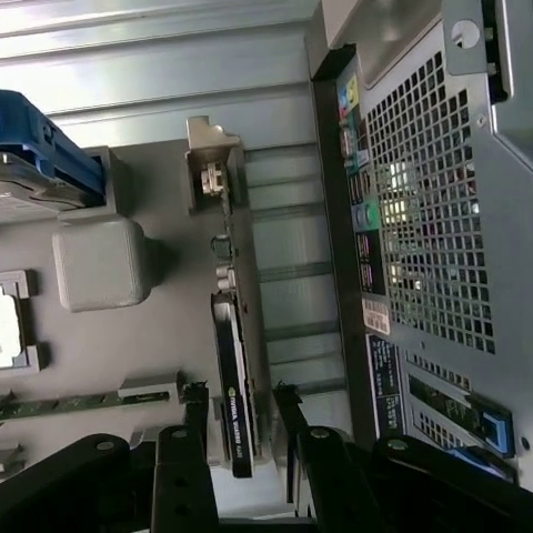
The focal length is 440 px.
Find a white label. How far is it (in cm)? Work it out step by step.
Location: (376, 315)
Opposite edges: (375, 301), (377, 331)
Size in the image = √((377 - 375)² + (331 - 301)²) = 30 px
Physical size ≈ 1.8 cm
Distance = focal length · physical size / size in the image = 440 · 1.8 / 30 = 26.4 cm
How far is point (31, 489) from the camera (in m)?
0.08
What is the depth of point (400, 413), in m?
0.28
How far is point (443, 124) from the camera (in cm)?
16.3
